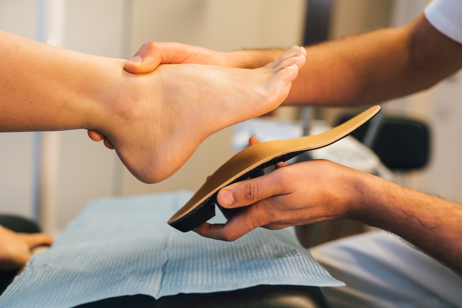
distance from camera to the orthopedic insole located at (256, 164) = 45.2 cm
